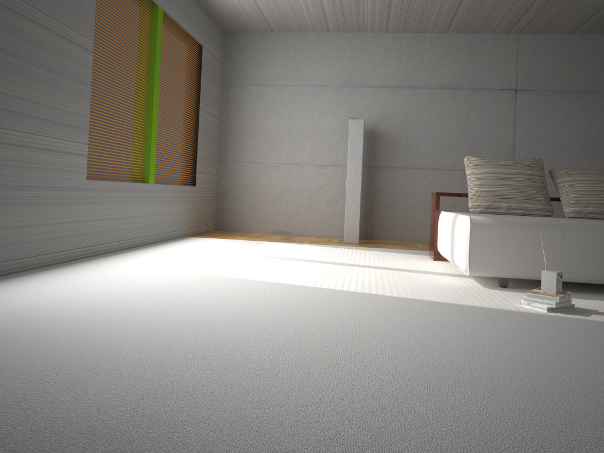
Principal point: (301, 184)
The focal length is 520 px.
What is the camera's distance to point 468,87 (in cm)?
777

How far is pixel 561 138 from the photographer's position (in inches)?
299

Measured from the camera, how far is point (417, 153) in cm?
784

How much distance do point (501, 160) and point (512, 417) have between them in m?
4.16

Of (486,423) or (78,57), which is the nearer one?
(486,423)

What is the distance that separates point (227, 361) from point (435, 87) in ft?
21.9

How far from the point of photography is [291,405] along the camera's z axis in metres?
1.55

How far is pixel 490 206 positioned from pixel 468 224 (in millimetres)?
1310

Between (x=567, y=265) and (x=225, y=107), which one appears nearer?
(x=567, y=265)

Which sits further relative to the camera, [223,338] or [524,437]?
[223,338]

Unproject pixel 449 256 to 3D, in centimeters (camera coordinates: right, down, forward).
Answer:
(131, 64, 463)

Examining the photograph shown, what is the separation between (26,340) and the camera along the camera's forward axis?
2069 millimetres

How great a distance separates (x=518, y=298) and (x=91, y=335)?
8.81 ft

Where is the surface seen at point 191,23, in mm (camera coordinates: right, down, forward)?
(-1417, -2073, 6718)

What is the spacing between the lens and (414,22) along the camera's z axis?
7404 mm

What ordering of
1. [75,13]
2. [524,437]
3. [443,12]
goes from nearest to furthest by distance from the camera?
[524,437], [75,13], [443,12]

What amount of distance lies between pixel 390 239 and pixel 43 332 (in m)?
6.18

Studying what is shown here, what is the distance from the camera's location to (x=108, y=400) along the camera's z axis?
1.52 meters

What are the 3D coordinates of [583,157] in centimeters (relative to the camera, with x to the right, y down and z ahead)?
(407, -40, 754)

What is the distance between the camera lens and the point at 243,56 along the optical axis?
26.9ft

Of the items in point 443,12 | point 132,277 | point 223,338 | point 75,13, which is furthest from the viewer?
point 443,12

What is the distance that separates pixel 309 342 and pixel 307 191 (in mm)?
5853

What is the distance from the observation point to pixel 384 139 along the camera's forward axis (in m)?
7.91
